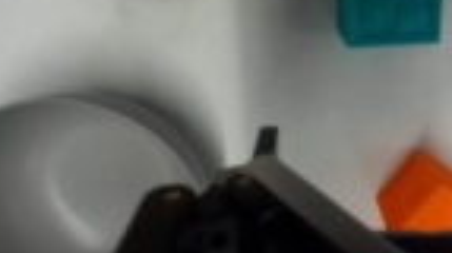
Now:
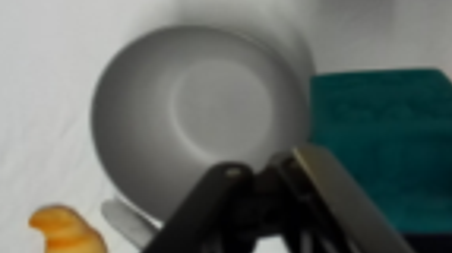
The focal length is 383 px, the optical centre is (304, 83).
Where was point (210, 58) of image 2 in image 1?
[96, 124]
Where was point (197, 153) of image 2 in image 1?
[83, 229]
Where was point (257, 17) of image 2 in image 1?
[154, 78]
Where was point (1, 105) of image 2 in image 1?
out of view
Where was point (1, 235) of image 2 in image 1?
out of view
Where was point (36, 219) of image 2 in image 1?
out of view
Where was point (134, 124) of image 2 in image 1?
out of view
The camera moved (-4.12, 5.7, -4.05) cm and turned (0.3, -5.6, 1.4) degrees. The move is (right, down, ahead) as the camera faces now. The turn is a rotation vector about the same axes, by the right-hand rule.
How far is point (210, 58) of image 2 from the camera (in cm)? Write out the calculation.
Same point in image 1: (96, 124)
Lens distortion: small
Corrected for the turn = (96, 124) rotated by (-0.3, 5.6, -1.4) degrees = (143, 128)
Parallax in y = 128 − 58 = 70 px
Pixels from centre = 128 − 83 = 45 px
Depth = (focal length × move down − pixels from centre × move ahead) ÷ parallax = (383 × 5.7 − 45 × (-4.05)) ÷ 70 = (2183.1 − (-182.25)) ÷ 70 = 2365.35 ÷ 70 = 33.8 cm
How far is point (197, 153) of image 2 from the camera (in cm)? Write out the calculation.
Same point in image 1: (83, 229)
Lens distortion: small
Corrected for the turn = (83, 229) rotated by (-0.3, 5.6, -1.4) degrees = (133, 229)
Parallax in y = 229 − 153 = 76 px
Pixels from centre = 229 − 83 = 146 px
Depth = (focal length × move down − pixels from centre × move ahead) ÷ parallax = (383 × 5.7 − 146 × (-4.05)) ÷ 76 = (2183.1 − (-591.3)) ÷ 76 = 2774.4 ÷ 76 = 36.5 cm
